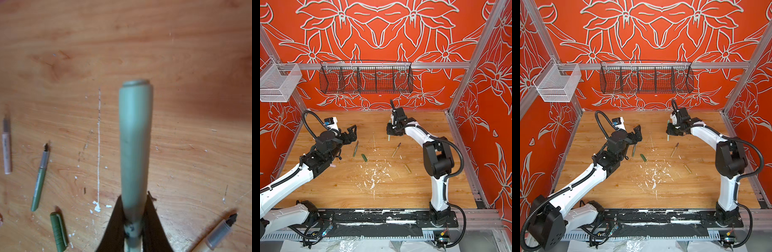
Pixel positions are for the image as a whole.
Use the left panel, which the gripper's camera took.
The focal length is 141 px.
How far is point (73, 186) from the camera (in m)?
0.237
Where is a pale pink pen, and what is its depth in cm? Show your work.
Location: (7, 150)
Edge pixels: (5, 113), (7, 174)
Apparent span = sqrt((7 - 5)**2 + (174 - 113)**2) = 61 px
Real span ~ 12.8 cm
Depth = focal length * real span / apparent span = 141 * 12.8 / 61 = 29.6 cm
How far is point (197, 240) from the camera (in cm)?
16.3
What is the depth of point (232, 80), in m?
0.157
